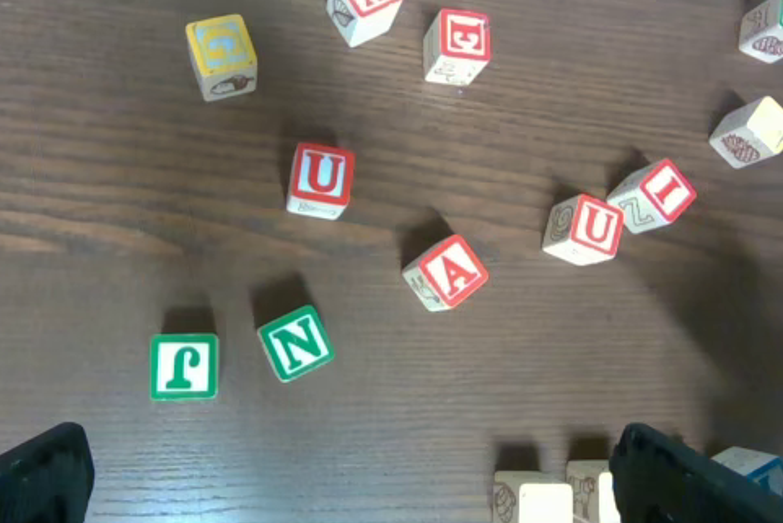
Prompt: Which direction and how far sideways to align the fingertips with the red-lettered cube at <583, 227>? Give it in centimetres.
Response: Right by 13.4 centimetres

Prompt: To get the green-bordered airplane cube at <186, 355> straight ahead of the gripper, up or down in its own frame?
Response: Down

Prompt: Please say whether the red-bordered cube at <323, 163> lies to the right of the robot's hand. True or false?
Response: False

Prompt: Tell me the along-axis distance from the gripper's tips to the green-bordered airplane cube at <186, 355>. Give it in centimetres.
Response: 13.5 centimetres

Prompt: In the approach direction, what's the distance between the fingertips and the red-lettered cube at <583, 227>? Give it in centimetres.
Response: 20.8 centimetres

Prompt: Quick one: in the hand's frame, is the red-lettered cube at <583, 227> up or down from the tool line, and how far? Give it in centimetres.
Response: Down by 3.9 centimetres

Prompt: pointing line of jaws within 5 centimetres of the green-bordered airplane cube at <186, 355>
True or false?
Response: False

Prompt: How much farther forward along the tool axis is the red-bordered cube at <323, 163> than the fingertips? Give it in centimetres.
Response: 20.0 centimetres

